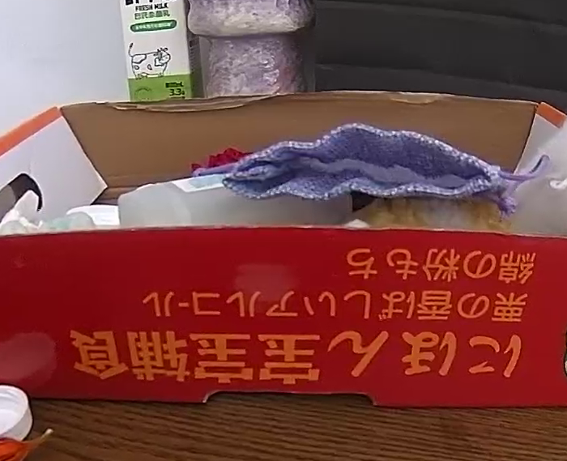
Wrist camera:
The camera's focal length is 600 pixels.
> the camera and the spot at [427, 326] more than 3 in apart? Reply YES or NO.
YES
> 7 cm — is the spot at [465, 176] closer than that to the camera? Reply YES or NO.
NO
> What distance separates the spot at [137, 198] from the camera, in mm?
Close to 218 mm.
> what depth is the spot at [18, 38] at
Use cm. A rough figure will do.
I'd say 80 cm.
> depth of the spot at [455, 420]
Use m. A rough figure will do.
Roughly 0.20 m.
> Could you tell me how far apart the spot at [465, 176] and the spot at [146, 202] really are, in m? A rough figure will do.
My estimate is 0.11 m.
